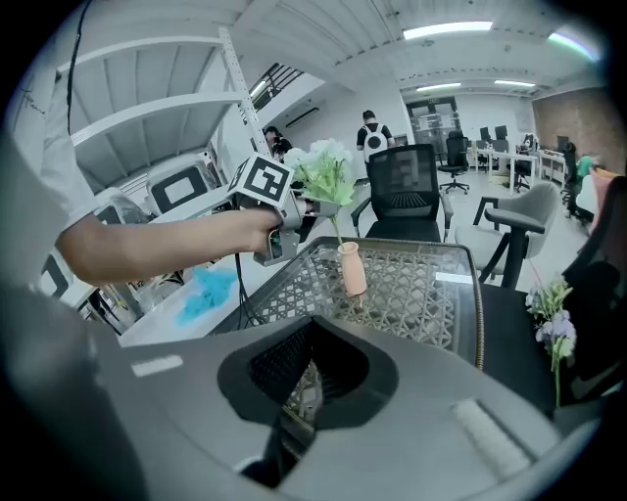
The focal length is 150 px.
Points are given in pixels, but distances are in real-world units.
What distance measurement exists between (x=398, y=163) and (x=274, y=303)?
113.9cm

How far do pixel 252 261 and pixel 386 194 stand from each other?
1.023 metres

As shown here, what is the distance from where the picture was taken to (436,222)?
855 mm

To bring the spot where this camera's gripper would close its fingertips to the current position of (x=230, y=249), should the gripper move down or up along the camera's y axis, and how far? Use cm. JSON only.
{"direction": "up", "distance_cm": 4.7}

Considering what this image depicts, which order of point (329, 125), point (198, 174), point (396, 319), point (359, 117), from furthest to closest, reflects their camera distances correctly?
point (329, 125) → point (359, 117) → point (198, 174) → point (396, 319)

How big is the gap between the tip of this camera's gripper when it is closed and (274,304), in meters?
0.376

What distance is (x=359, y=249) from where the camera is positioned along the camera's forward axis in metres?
0.557

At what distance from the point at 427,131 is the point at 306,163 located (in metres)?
5.126

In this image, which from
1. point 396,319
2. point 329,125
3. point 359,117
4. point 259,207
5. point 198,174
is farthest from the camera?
point 329,125

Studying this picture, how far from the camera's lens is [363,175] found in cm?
373.2

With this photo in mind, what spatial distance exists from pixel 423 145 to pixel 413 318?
108.7cm

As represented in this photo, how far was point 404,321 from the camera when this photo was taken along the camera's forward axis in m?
0.270

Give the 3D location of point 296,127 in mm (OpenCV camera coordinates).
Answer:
(-533, -3392, 3596)

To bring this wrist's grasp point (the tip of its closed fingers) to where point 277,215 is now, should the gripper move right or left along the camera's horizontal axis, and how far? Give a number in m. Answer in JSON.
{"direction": "left", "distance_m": 0.047}

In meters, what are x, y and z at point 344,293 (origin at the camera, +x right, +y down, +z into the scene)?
(0.082, 0.134, 0.399)

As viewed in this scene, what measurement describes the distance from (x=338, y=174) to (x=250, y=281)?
58.3 centimetres

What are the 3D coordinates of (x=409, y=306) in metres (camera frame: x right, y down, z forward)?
(0.219, 0.142, 0.293)

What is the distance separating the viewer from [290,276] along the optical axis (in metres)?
0.541

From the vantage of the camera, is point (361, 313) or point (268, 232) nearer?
point (268, 232)

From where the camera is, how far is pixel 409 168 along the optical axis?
2.798 ft

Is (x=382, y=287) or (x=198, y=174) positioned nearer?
(x=382, y=287)

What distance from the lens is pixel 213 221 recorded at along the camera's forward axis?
18.5 cm

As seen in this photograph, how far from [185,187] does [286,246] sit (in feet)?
2.132

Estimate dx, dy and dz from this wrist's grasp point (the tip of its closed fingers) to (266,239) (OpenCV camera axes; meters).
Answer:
(-0.069, -0.062, 0.121)

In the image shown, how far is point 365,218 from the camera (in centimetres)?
241.9

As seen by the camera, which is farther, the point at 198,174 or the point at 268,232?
the point at 198,174

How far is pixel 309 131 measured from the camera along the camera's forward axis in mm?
3559
